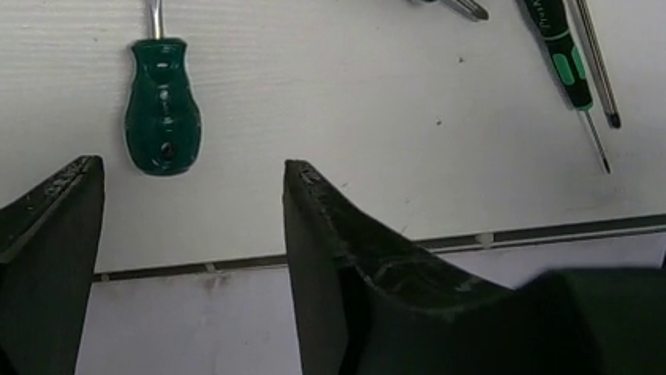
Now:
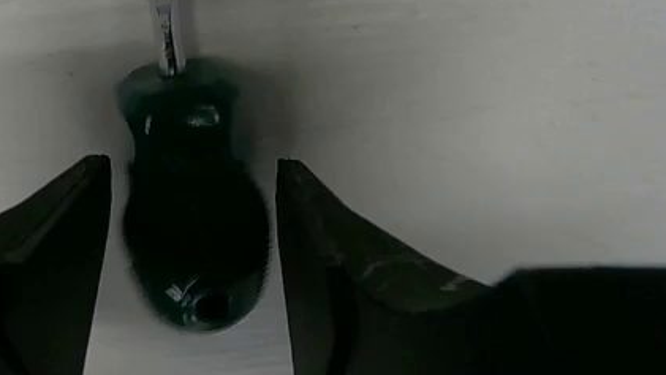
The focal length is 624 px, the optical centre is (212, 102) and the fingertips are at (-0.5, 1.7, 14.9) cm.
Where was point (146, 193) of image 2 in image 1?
[139, 97]
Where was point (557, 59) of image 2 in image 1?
[327, 58]
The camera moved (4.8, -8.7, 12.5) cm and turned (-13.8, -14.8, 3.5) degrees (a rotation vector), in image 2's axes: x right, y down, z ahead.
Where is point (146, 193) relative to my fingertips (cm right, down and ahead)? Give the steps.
Same point in image 1: (139, 97)
Lens distortion: small
With the camera's turn undone = (139, 97) rotated by (13.8, 14.8, -3.5) degrees = (297, -58)
Shift in y = -58 − 193 = -251 px
Pixels from centre = -58 − 102 = -160 px
Depth = (focal length × move down − pixels from centre × move ahead) ÷ shift = (624 × (-8.7) − (-160) × 12.5) ÷ (-251) = (-5428.8 − (-2000)) ÷ (-251) = -3428.8 ÷ (-251) = 13.7 cm
Right of the camera = (x − centre x) × depth ÷ focal length = (146 − 212) × 13.7 ÷ 624 = -1.4 cm
Down from the camera = (y − centre y) × depth ÷ focal length = (193 − 102) × 13.7 ÷ 624 = 2.0 cm
Offset = (right, down, depth) − fingertips = (-1.4, 2.0, 13.7) − (-0.5, 1.7, 14.9) = (-0.9, 0.3, -1.2) cm
Between the fingers? yes
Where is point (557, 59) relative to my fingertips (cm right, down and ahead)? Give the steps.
Same point in image 1: (327, 58)
Lens distortion: small
With the camera's turn undone = (327, 58) rotated by (13.8, 14.8, -3.5) degrees = (510, -124)
Shift in y = -124 − 59 = -183 px
Pixels from centre = -124 − 102 = -226 px
Depth = (focal length × move down − pixels from centre × move ahead) ÷ shift = (624 × (-8.7) − (-226) × 12.5) ÷ (-183) = (-5428.8 − (-2825)) ÷ (-183) = -2603.8 ÷ (-183) = 14.2 cm
Right of the camera = (x − centre x) × depth ÷ focal length = (557 − 212) × 14.2 ÷ 624 = 7.9 cm
Down from the camera = (y − centre y) × depth ÷ focal length = (59 − 102) × 14.2 ÷ 624 = -1.0 cm
Offset = (right, down, depth) − fingertips = (7.9, -1.0, 14.2) − (-0.5, 1.7, 14.9) = (8.4, -2.7, -0.7) cm
Between the fingers? no
